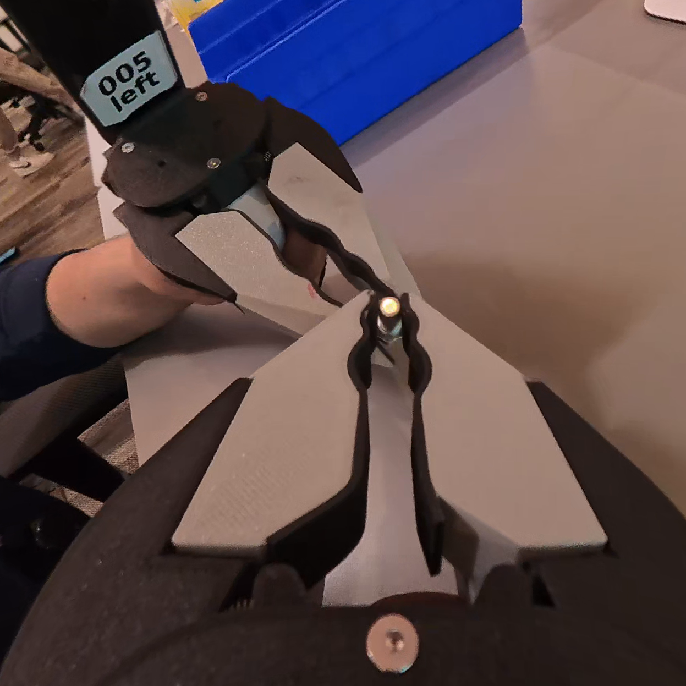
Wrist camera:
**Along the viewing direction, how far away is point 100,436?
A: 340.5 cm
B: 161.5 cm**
B

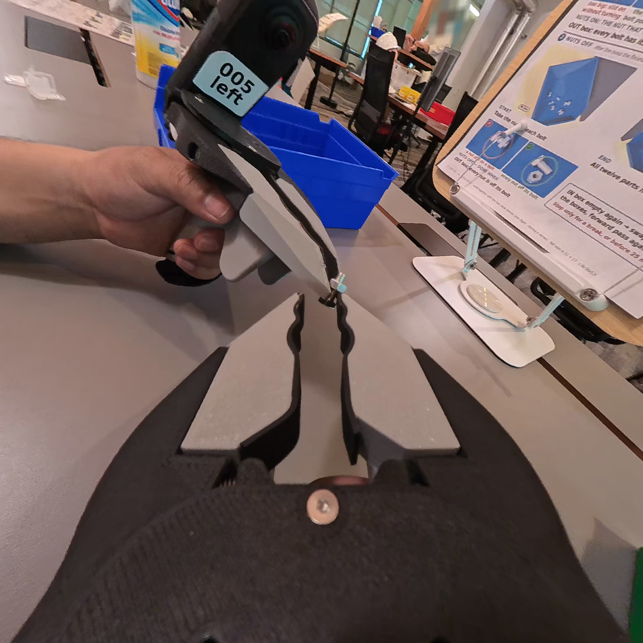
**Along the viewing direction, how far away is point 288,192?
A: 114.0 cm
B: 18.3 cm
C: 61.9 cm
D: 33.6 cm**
B

